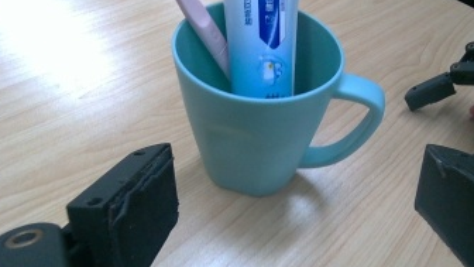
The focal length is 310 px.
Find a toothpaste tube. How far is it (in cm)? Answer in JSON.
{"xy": [260, 16], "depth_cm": 15.1}
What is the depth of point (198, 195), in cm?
21.5
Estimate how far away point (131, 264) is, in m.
0.074
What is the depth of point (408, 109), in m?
0.292
